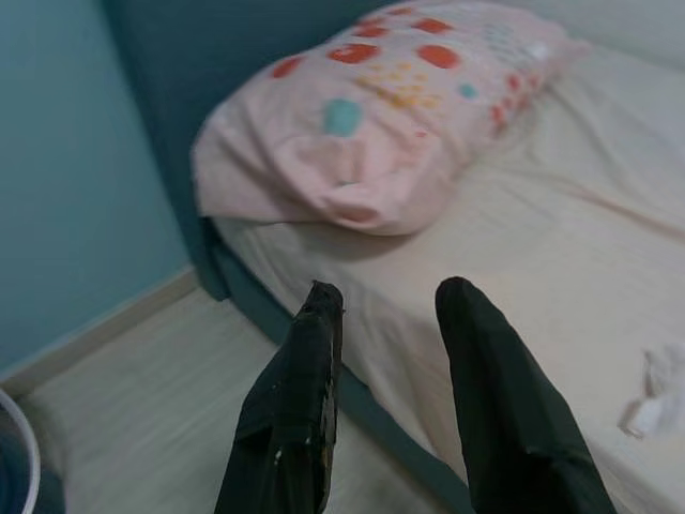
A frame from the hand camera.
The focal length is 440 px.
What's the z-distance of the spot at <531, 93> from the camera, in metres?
0.719
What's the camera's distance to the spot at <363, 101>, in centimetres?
52.7
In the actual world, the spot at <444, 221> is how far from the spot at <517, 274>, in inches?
4.7
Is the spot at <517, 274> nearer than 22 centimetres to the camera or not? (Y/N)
N
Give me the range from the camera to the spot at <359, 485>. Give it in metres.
0.813
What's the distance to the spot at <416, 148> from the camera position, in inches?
19.2
